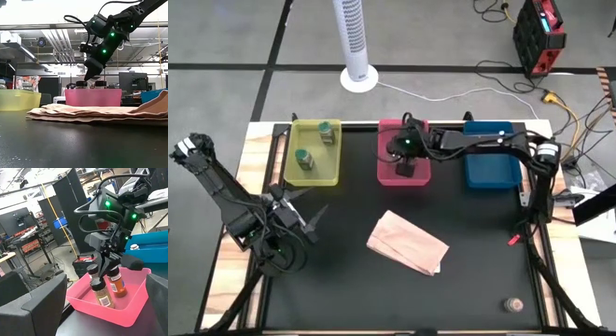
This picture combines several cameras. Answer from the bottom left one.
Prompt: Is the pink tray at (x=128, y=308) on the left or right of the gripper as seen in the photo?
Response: right

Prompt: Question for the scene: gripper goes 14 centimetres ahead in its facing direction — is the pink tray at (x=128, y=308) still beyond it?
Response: yes

